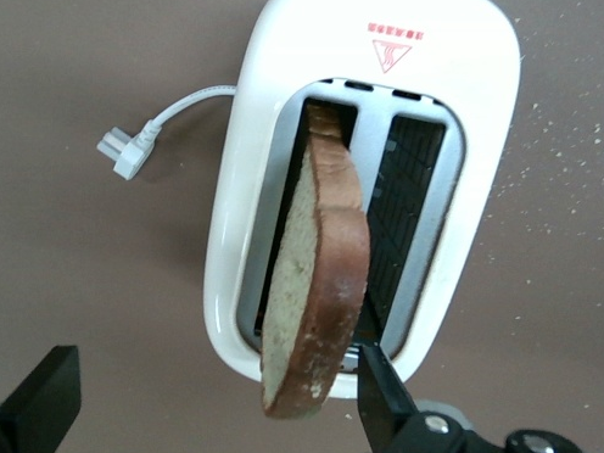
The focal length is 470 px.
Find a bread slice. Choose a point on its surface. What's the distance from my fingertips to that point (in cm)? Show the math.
Where the fingertips would meet: at (220, 355), depth ≈ 16.4 cm
Bread slice: at (320, 272), depth ≈ 15.5 cm
Forward = object depth - fingertip depth = 15.5 - 16.4 = -0.9 cm
Right of the fingertips ≈ 3.4 cm
Down from the fingertips ≈ -3.1 cm
Total distance = √(forward² + right² + down²) = √((-0.9)² + 3.4² + (-3.1)²) = 4.7 cm
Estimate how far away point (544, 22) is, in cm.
34.7
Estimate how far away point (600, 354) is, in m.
0.420
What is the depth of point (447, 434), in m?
0.100
